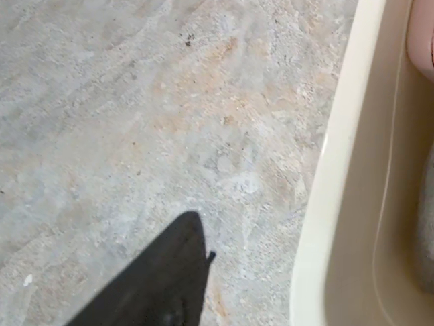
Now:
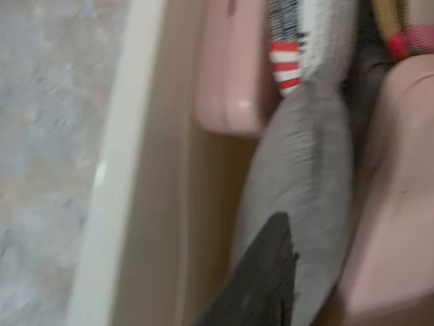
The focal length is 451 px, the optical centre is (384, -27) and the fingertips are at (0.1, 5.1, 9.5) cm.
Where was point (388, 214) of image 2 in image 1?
out of view
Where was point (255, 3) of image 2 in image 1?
out of view
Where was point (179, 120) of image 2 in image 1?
[395, 63]
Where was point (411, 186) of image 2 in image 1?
out of view
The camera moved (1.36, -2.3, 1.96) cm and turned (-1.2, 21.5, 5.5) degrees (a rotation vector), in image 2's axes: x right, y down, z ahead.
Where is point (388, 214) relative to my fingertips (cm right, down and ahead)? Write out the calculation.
In image 1: out of view, so can't triangulate
Depth by eye ≈ 17.7 cm
Right of the camera ≈ 0.2 cm
Down from the camera ≈ 8.8 cm
From the fingertips = (right, down, depth) - fingertips = (0.2, 8.8, 17.7) - (0.1, 5.1, 9.5) = (0.1, 3.7, 8.2) cm
Would closing now pinch that exact spot? no
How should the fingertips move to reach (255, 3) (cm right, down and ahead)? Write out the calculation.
In image 1: out of view, so can't triangulate
Depth by eye ≈ 19.9 cm
Right of the camera = (x - centre x) · depth / focal length = (255 - 384) · 19.9 / 451 = -5.7 cm
Down from the camera = (y - centre y) · depth / focal length = (3 - (-27)) · 19.9 / 451 = 1.3 cm
From the fingertips = (right, down, depth) - fingertips = (-5.7, 1.3, 19.9) - (0.1, 5.1, 9.5) = (-5.8, -3.8, 10.4) cm
Would closing now pinch that exact spot? no
